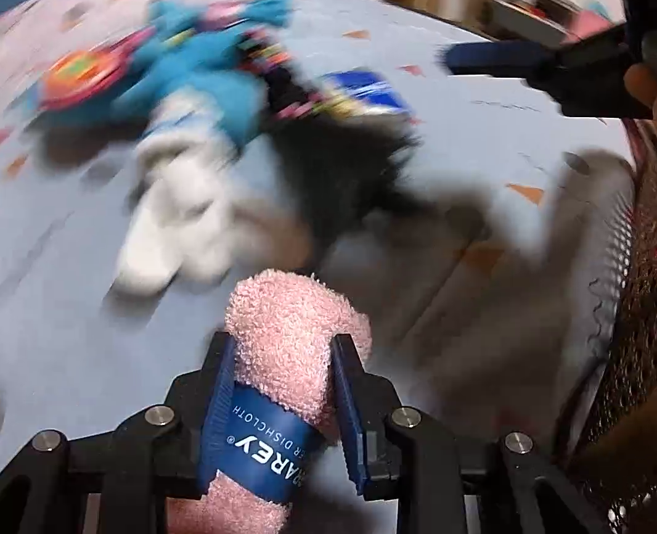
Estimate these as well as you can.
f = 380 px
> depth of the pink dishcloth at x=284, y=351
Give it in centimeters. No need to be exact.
Somewhere near 11 cm.
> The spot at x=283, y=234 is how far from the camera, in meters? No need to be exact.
It's about 0.18 m away.
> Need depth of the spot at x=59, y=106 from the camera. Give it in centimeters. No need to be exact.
It's about 17 cm away.
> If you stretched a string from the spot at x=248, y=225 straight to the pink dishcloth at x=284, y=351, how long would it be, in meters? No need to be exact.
Roughly 0.08 m in a straight line.
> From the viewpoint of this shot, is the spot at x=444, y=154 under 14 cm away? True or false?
False.
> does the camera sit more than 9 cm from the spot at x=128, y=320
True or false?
True.
